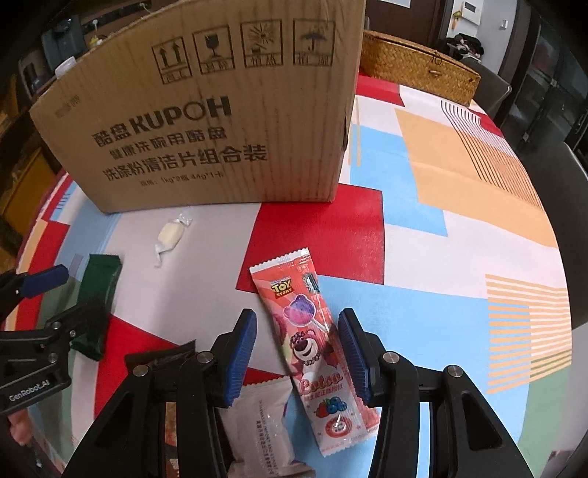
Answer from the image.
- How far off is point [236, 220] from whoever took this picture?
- about 0.168 metres
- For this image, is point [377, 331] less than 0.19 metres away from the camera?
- yes
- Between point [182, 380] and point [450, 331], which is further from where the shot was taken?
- point [450, 331]
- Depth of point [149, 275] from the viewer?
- about 0.147 metres
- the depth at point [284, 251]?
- about 0.156 metres
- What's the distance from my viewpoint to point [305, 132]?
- about 0.110 metres
